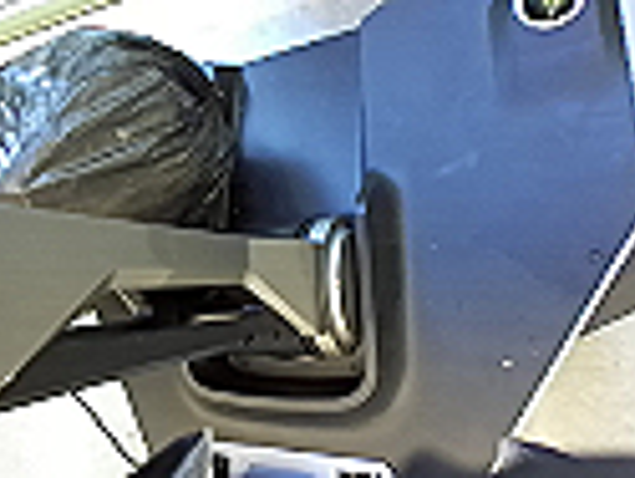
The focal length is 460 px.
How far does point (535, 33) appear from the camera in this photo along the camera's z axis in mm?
399

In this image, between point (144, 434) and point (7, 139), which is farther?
point (144, 434)

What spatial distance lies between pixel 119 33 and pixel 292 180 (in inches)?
8.63

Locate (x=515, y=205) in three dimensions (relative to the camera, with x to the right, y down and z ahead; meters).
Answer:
(0.163, -0.027, 0.389)

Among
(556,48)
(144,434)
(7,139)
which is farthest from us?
(144,434)

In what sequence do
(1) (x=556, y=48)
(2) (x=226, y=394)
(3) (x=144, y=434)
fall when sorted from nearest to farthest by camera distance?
(1) (x=556, y=48) < (2) (x=226, y=394) < (3) (x=144, y=434)

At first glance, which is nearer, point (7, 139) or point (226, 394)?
point (7, 139)

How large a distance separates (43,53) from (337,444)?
41.8 cm

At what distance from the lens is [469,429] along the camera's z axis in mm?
376

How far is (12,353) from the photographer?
156 mm

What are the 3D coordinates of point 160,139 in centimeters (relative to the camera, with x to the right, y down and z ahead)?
(-12.7, -8.0, 36.5)

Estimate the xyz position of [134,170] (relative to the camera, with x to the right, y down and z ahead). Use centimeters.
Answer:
(-14.3, -5.4, 35.3)

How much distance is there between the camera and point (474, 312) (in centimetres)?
38.5

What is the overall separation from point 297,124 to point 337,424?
0.323 meters

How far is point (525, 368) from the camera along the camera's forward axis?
36.8 centimetres

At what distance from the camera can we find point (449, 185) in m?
0.410

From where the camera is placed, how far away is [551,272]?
14.58 inches

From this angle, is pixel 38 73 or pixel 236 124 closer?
pixel 38 73

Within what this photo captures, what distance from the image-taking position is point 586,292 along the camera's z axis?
356 millimetres

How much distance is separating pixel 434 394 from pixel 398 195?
173 mm

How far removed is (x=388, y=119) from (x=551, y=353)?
0.798 ft

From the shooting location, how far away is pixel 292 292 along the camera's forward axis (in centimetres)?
32.8

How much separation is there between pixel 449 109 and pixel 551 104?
8.1cm
